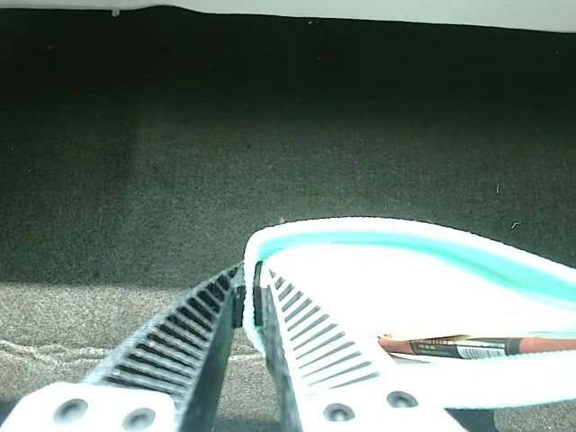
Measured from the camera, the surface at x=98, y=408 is 68 millimetres away.
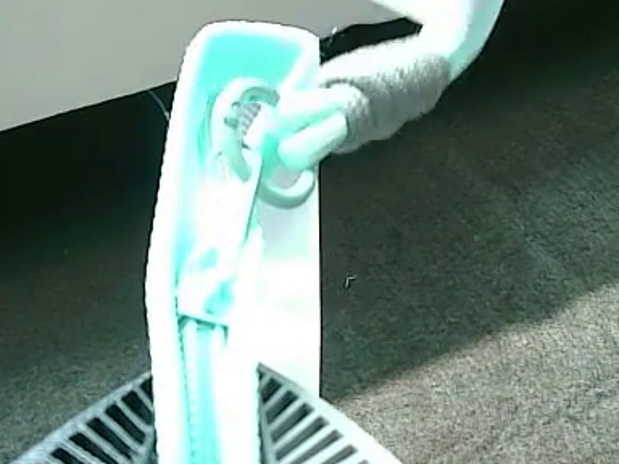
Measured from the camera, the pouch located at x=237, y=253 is 133 millimetres away.
